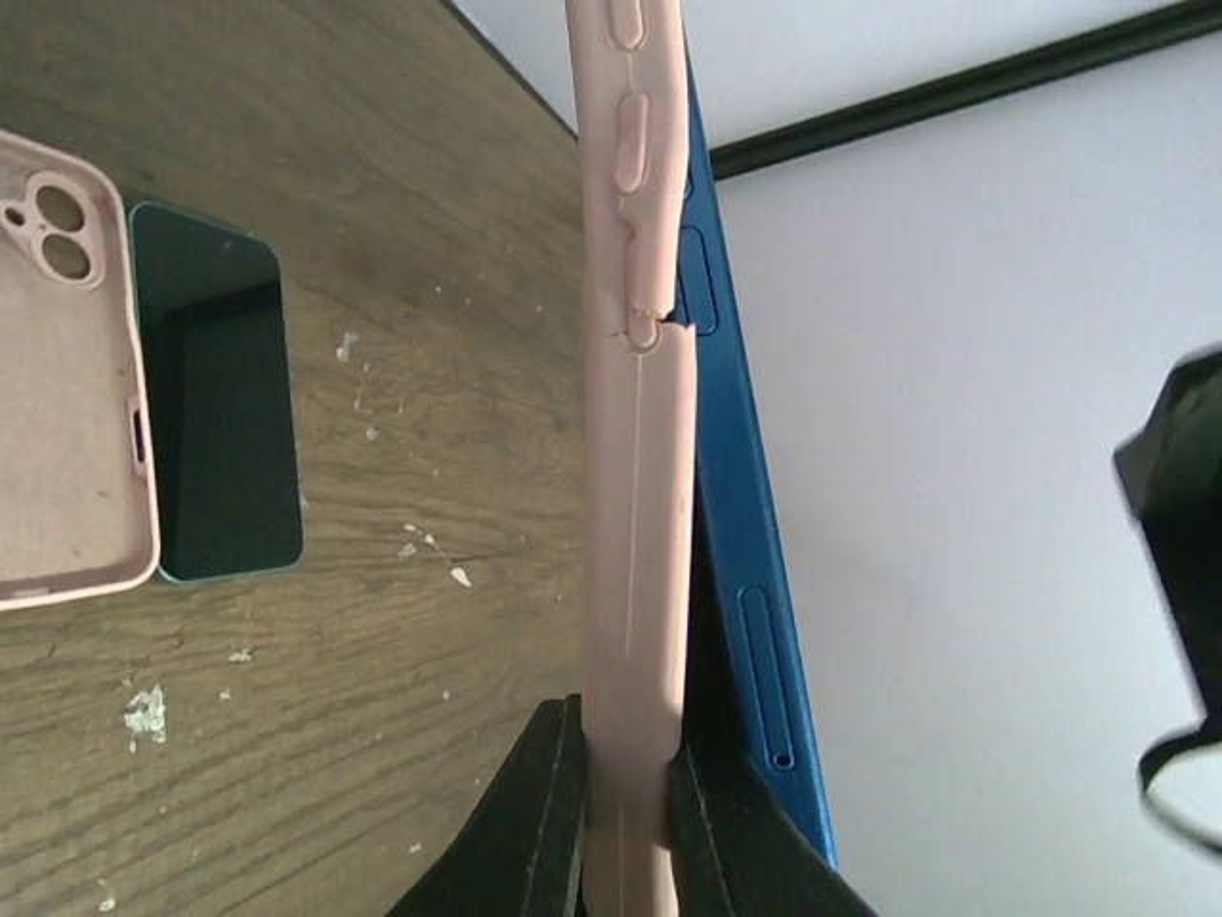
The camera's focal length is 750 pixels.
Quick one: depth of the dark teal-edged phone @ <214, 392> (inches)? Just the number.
11.9

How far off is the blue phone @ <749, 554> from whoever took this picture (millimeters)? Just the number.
84

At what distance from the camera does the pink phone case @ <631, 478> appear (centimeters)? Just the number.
7.5

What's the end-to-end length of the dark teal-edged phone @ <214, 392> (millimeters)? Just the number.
147

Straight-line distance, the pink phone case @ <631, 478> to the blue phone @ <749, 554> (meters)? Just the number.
0.019

